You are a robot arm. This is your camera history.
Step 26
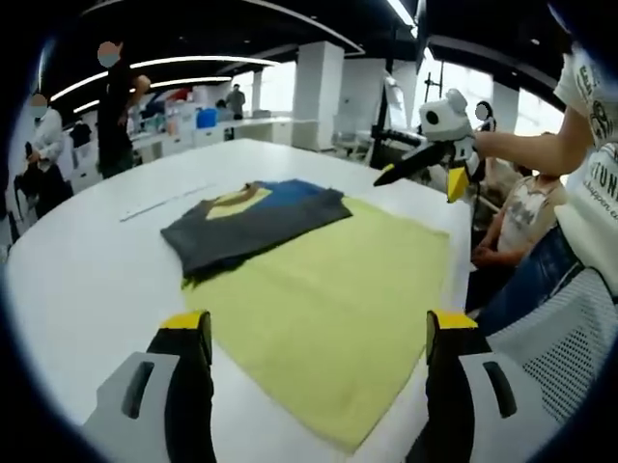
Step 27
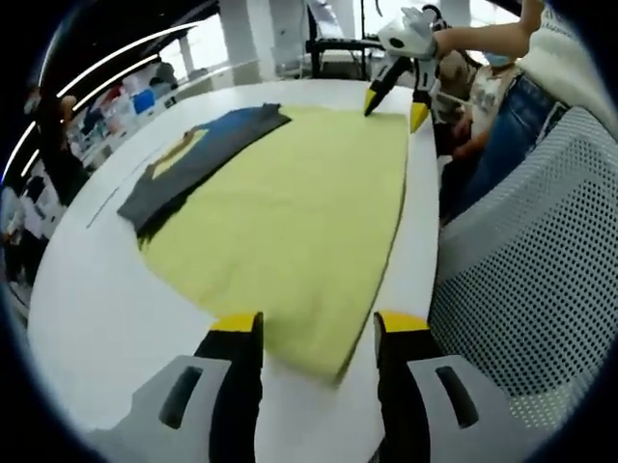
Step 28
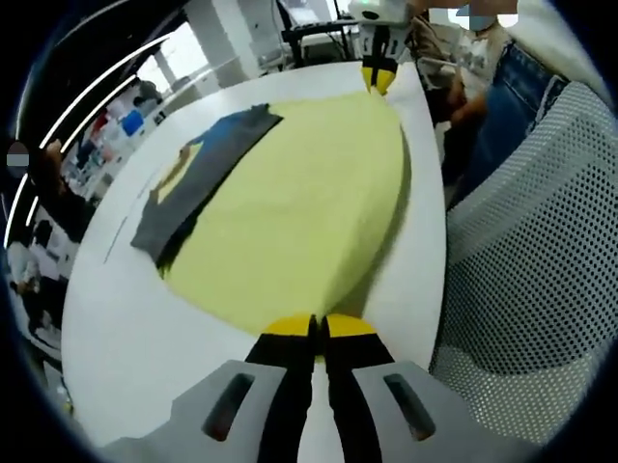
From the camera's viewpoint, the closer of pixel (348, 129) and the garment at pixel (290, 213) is the garment at pixel (290, 213).
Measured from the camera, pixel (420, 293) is 0.130 m away.
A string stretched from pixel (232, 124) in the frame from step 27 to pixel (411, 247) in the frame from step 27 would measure 0.375 m.
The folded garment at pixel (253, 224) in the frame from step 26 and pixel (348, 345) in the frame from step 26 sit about 0.233 m from each other.
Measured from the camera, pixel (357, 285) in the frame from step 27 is 0.137 m away.
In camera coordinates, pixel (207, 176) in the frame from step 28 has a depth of 0.269 m.
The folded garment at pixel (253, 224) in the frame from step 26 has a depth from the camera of 0.321 m.
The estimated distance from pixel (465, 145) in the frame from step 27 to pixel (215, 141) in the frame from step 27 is 1.004 m.
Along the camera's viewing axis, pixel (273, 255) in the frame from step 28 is 0.175 m out.
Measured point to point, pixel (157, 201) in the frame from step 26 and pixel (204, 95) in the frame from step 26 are 6.074 m apart.
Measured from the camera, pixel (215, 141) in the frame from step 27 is 0.296 m away.
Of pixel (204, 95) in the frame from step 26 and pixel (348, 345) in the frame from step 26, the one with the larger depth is pixel (204, 95) in the frame from step 26.
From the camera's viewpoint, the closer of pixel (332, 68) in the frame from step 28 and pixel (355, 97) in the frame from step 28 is pixel (355, 97) in the frame from step 28.
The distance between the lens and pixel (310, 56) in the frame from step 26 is 3.105 m.
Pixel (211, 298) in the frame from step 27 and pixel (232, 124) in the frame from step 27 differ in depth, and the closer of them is pixel (211, 298) in the frame from step 27.
